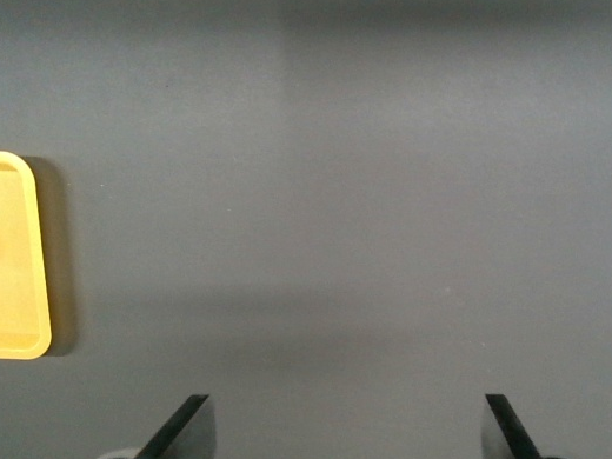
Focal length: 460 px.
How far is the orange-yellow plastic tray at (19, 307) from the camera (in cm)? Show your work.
True span: about 25.3 cm
Edges: (20, 159), (20, 358)
Apparent span = 358 - 159 = 199 px
Distance = focal length * true span / apparent span = 460 * 25.3 / 199 = 58.5 cm
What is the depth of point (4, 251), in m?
0.581
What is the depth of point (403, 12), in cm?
52.4
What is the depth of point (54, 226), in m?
0.578
